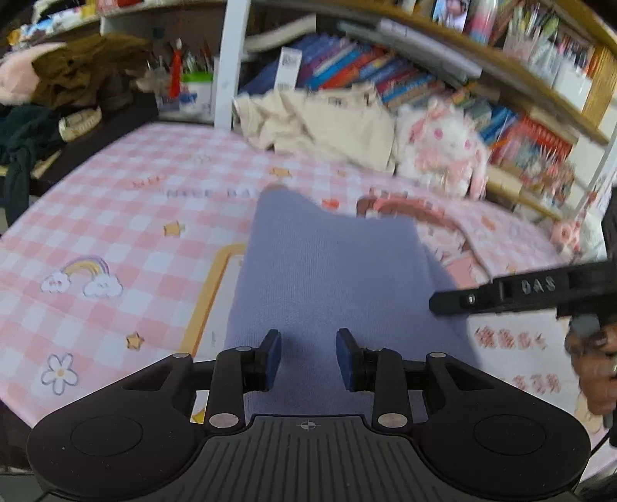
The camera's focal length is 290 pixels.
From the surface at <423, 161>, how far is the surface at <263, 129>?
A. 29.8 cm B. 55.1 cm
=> A
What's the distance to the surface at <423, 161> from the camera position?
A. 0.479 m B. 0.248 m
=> A
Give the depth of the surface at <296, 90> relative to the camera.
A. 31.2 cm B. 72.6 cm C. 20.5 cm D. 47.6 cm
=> D
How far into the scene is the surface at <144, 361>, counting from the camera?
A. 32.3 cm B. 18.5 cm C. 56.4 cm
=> B
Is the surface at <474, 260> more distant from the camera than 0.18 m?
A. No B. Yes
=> B
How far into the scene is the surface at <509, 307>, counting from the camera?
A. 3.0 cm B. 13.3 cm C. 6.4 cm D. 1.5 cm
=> B
